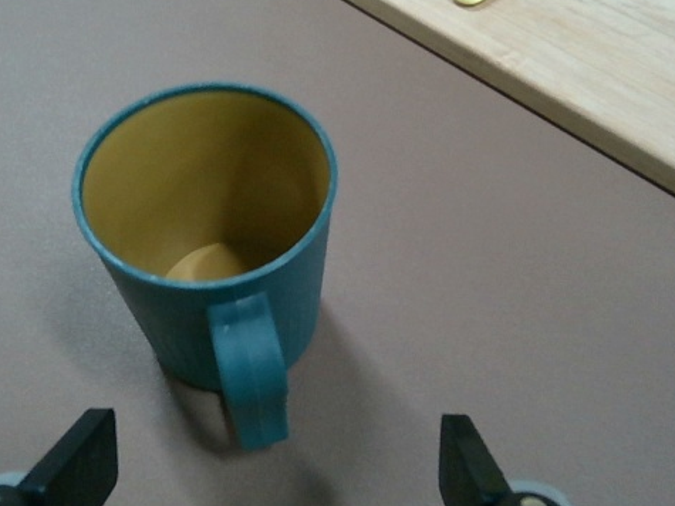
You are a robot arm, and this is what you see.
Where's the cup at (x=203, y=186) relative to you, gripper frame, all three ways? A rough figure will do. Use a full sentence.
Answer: My fingers reach the cup at (x=203, y=186) once I move 1 inch left, 3 inches up and 3 inches forward.
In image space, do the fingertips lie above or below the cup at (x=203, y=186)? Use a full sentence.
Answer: In the photo, the fingertips are below the cup at (x=203, y=186).
